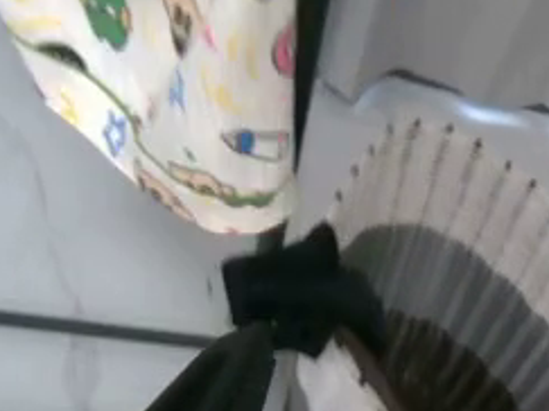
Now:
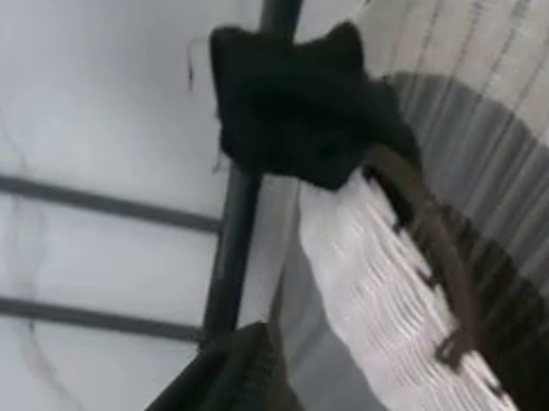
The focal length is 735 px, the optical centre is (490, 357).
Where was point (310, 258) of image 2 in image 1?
[306, 394]
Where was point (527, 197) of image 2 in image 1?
[489, 313]
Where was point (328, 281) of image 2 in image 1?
out of view
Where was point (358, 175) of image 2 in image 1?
[332, 344]
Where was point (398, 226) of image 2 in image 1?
[363, 380]
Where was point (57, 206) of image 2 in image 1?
[107, 340]
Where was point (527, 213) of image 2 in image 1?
[491, 326]
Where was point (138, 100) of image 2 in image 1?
[170, 244]
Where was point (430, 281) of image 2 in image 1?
out of view
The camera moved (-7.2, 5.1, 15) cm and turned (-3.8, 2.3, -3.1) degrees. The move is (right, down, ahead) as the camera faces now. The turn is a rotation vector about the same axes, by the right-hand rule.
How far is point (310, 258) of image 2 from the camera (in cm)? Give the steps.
Match in image 1: (306, 394)
Lens distortion: small
With the camera's turn undone = (306, 394) rotated by (3.8, -2.3, 3.1) degrees = (274, 334)
Shift in y = 334 - 258 = 76 px
Pixels from centre = 334 - 357 = -23 px
Depth = (focal length * move down - pixels from centre * move ahead) / shift = (735 * 5.1 - (-23) * 15) / 76 = (3748.5 - (-345)) / 76 = 4093.5 / 76 = 53.9 cm
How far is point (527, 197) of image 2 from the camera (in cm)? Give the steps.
Match in image 1: (489, 313)
Lens distortion: small
With the camera's turn undone = (489, 313) rotated by (3.8, -2.3, 3.1) degrees = (463, 263)
Shift in y = 263 - 197 = 66 px
Pixels from centre = 263 - 357 = -94 px
Depth = (focal length * move down - pixels from centre * move ahead) / shift = (735 * 5.1 - (-94) * 15) / 66 = (3748.5 - (-1410)) / 66 = 5158.5 / 66 = 78.2 cm
